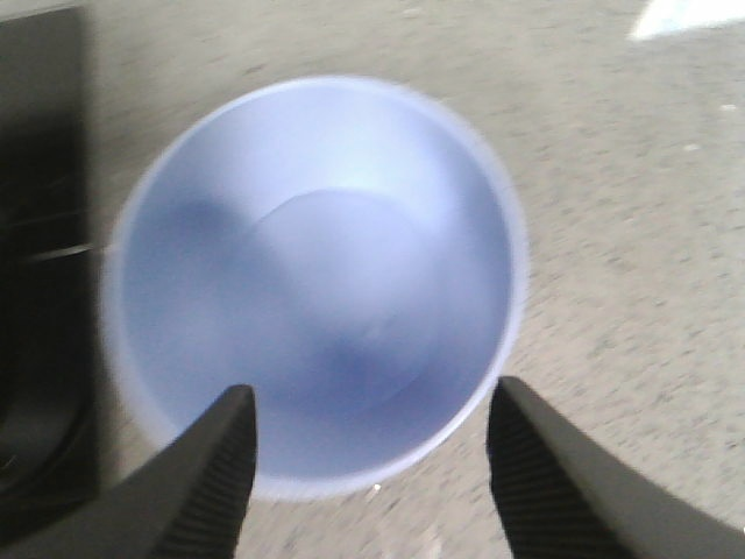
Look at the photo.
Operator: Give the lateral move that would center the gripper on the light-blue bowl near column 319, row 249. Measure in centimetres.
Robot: It's 2.6 centimetres to the left.
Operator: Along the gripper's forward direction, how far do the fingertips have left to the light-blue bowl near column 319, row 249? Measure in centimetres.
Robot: Estimated 16.5 centimetres.
